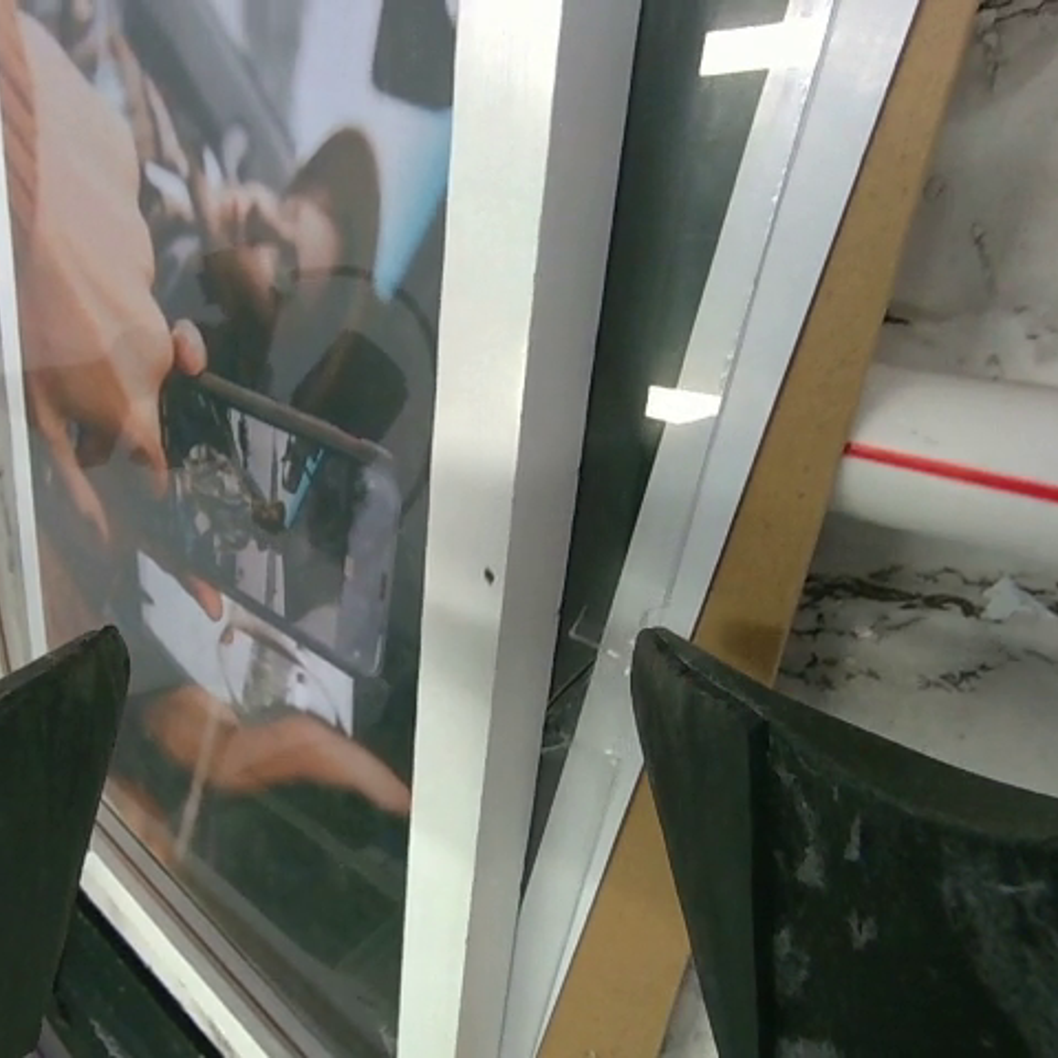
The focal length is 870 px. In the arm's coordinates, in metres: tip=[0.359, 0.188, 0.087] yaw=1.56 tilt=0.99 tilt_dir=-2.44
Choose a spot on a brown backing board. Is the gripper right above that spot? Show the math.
Brown backing board: at (629, 964)
Spot straight below the gripper: (473, 617)
Gap right in the picture ≈ 0.018 m
Gap up in the picture ≈ -0.086 m
Picture right, in the arm's axes = (cos(yaw), sin(yaw)) = (cos(1.56), sin(1.56)) = (0.011, 1.000)
Picture up, in the arm's axes = (-sin(yaw), cos(yaw)) = (-1.000, 0.011)
Move = gap right · picture right + gap up · picture up = 0.018 · (0.011, 1.000) + (-0.086) · (-1.000, 0.011) = (0.086, 0.017) m
New position = tip + move = (0.359, 0.188) + (0.086, 0.017) = (0.445, 0.205) m
Length of the move = √(0.086² + 0.017²) = 0.088 m
Lined up (within 0.02 m)? 0.088 ≥ 0.02, so no
